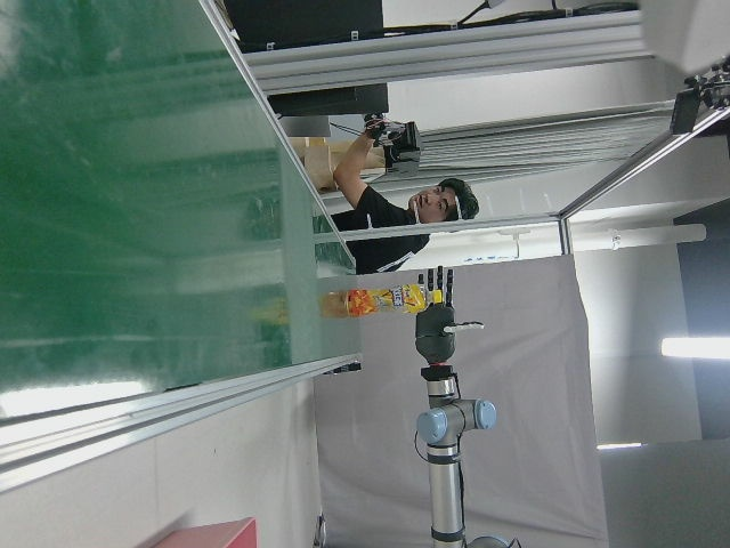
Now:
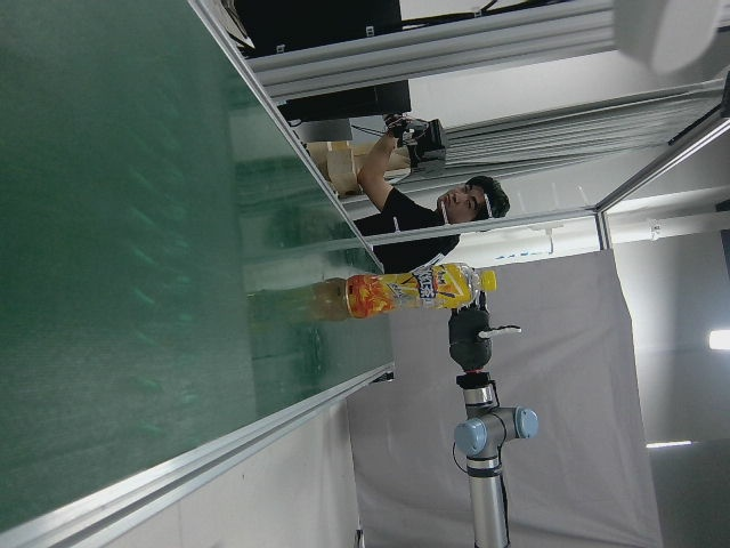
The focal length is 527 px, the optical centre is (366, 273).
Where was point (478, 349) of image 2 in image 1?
[442, 343]
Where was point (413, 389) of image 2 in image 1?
[379, 382]
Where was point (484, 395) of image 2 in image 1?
[446, 387]
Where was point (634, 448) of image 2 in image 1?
[586, 443]
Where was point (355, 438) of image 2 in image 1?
[320, 427]
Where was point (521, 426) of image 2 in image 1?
[480, 417]
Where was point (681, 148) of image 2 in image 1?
[637, 162]
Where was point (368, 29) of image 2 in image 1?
[354, 33]
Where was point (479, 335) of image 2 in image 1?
[444, 329]
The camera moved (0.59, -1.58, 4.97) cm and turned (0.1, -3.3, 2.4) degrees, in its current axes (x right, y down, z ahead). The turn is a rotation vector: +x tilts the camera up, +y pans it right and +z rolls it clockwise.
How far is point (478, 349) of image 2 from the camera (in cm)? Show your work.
Match in image 1: (442, 343)
Lens distortion: small
Without the rotation = (442, 343) rotated by (-0.1, 3.3, -2.4) degrees = (476, 341)
Shift in y = 341 - 349 = -8 px, too small to triangulate
Estimated depth: about 135.5 cm
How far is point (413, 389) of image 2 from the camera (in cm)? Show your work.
Match in image 1: (379, 382)
Lens distortion: small
Without the rotation = (379, 382) rotated by (-0.1, 3.3, -2.4) degrees = (414, 382)
Shift in y = 382 - 389 = -7 px, too small to triangulate
Estimated depth: about 170.9 cm
